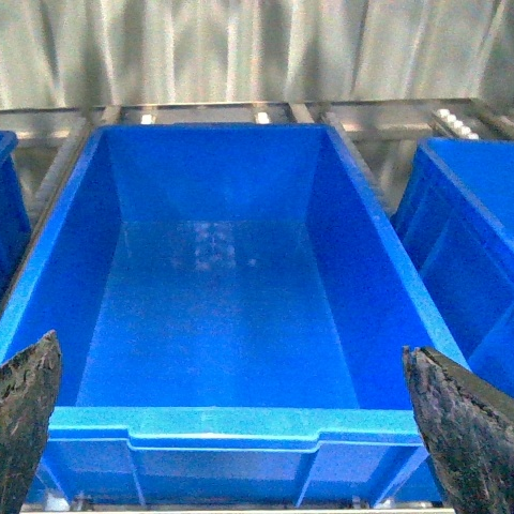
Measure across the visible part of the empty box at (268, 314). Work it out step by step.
Physical size ≈ 36.6 cm
Opposite edges: (4, 313), (441, 316)
Apparent size = sqrt((441 - 4)^2 + (316 - 313)^2) = 437 px
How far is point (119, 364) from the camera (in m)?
0.528
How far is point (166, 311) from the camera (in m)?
0.603
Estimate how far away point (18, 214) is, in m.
0.649
